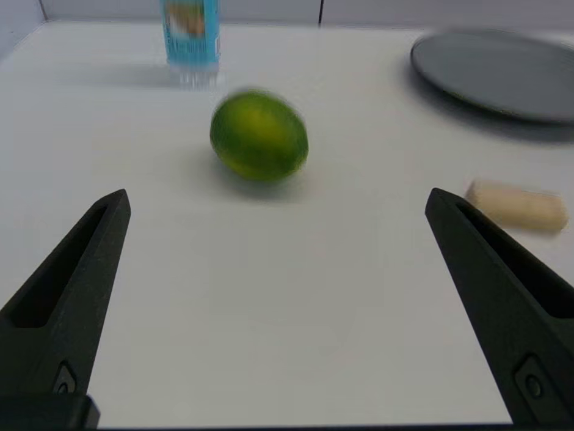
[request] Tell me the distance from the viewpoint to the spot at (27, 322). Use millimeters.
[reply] ~72mm
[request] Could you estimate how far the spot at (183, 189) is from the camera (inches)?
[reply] ~12.4in
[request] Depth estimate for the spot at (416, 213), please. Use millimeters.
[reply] ~313mm
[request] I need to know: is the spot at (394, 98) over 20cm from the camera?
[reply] yes
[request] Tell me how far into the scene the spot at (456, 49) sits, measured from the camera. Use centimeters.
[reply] ~51.9cm
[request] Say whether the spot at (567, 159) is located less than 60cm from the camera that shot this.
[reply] yes
